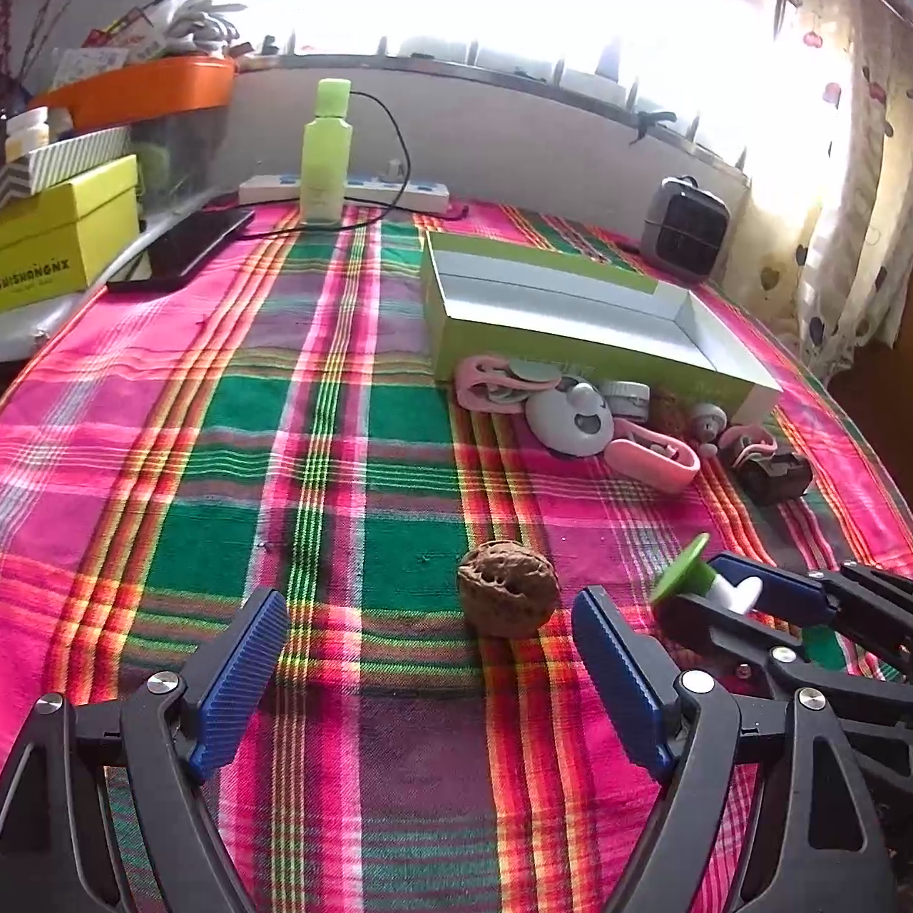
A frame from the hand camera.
**Planning a pinch grasp: is the brown walnut narrower than the 2 in finger gap?
A: No
B: Yes**
B

**Checking: how far is the dark phone from my camera right now?
A: 7 in
B: 5 in
C: 3 in
D: 11 in**
D

**Looking at this photo, what's the depth of the brown walnut?
A: 8 in
B: 5 in**
B

